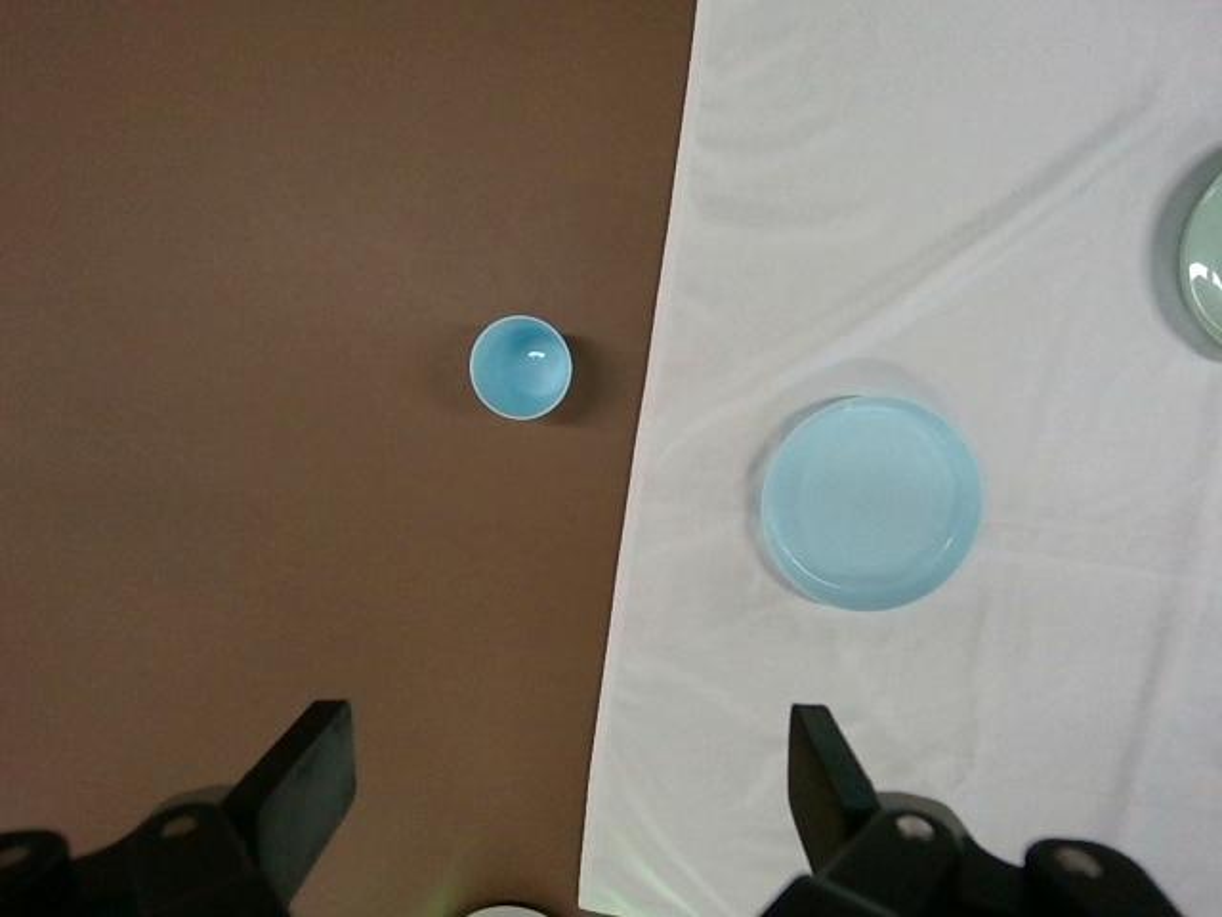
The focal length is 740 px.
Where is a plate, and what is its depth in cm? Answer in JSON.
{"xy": [871, 501], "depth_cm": 63.0}
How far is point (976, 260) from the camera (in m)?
0.60
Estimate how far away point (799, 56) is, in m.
0.59
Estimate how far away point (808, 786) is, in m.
0.13
